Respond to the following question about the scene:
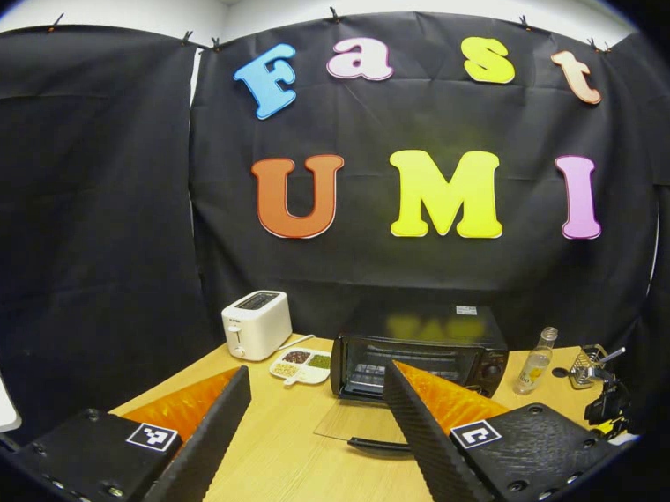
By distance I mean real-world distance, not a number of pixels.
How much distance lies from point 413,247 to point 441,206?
6.20 inches

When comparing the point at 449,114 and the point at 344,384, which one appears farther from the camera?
the point at 449,114

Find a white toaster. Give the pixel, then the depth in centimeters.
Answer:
(256, 324), 62.4 centimeters

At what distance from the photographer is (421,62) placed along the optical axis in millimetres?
689

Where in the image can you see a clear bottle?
(535, 360)

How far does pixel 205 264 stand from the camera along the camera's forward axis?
90.5 centimetres

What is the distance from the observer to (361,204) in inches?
31.87

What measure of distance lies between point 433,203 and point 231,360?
72.9 cm

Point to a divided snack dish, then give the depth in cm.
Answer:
[301, 364], 62.4 cm

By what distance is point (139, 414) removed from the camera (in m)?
0.073

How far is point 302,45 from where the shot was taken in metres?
0.751

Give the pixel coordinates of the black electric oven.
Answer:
(420, 353)

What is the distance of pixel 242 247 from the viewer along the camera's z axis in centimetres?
87.7

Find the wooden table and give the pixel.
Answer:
[294, 474]

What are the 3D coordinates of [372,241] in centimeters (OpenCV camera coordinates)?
(10.8, -3.0, 80.7)

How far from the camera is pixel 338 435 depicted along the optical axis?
40.4 cm

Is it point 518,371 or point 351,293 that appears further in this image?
point 351,293

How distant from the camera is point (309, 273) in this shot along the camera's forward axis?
0.857m

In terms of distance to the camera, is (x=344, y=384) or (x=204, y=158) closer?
(x=344, y=384)

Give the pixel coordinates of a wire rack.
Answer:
[584, 364]

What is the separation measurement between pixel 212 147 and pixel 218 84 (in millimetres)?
306

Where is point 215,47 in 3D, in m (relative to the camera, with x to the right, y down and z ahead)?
(-0.467, -0.938, 0.774)

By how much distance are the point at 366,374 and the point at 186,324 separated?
653mm
